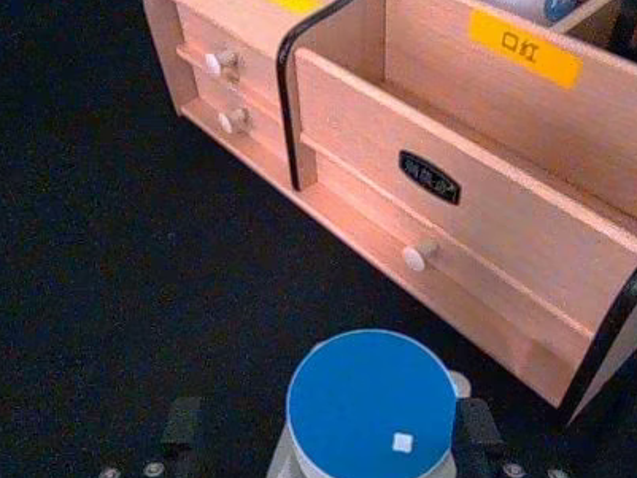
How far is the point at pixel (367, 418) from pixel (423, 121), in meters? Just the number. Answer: 0.107
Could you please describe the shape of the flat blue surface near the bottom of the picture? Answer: The flat blue surface is round.
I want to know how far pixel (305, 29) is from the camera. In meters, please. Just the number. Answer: 0.264
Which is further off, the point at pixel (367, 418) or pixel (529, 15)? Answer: pixel (529, 15)
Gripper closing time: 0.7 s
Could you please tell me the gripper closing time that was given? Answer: The gripper closing time given is 0.7 s.
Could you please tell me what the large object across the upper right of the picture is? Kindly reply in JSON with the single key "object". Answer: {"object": "wooden organizer with drawers"}
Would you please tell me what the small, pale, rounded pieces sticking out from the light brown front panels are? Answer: drawer knobs
